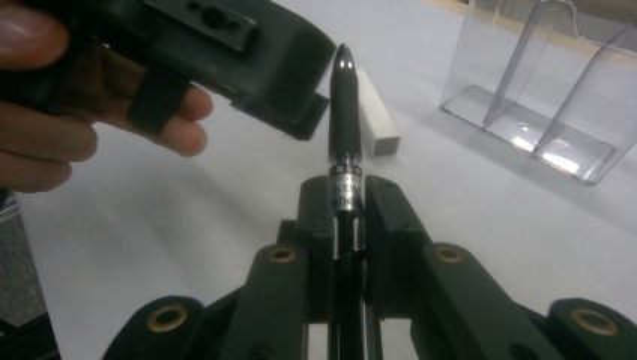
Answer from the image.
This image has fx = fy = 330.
Which of the spot at <464, 158> and the spot at <305, 72> is at the greater distance from the camera? Reply in plain English.
=> The more distant is the spot at <464, 158>.
Report the depth value at the spot at <543, 71>. Reply in plain English.
=> It's 0.206 m away.
camera to the spot at <53, 240> distance pls
Reply in plain English.
=> 0.195 m from the camera.
Distance of the spot at <72, 210> from the lens? Reply in plain English.
=> It's 0.210 m away.
What's the z-distance of the spot at <179, 39> from the camera? Reply in plain English.
=> It's about 0.083 m away.
How far away from the viewer does the spot at <490, 188> sit? Reply in plain English.
=> Maybe 0.221 m.
